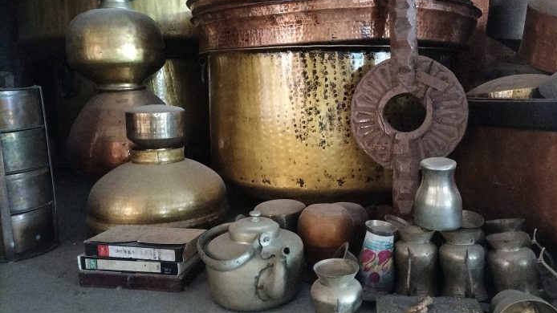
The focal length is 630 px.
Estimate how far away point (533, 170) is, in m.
1.334
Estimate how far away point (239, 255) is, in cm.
120.4
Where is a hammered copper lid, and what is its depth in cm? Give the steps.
Position in the image: (321, 15)
Opposite edges: (193, 15), (480, 15)
Size in pixels = 480 − 193 = 287 px
Actual size ≈ 69.3 cm
Depth = focal length × actual size ÷ size in pixels = 630 × 69.3 ÷ 287 = 152.1 cm
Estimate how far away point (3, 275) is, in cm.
139.3
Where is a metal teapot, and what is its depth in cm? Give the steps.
Position in the image: (252, 263)
Opposite edges: (199, 251), (299, 274)
Size in pixels = √((299 − 199)² + (274 − 251)²) = 103 px
Actual size ≈ 20.0 cm
Depth = focal length × actual size ÷ size in pixels = 630 × 20.0 ÷ 103 = 122.3 cm
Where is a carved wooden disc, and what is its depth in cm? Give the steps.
Position in the image: (413, 141)
Opposite edges: (396, 210), (421, 56)
Size in pixels = √((421 − 396)² + (210 − 56)²) = 156 px
Actual size ≈ 34.3 cm
Depth = focal length × actual size ÷ size in pixels = 630 × 34.3 ÷ 156 = 138.5 cm
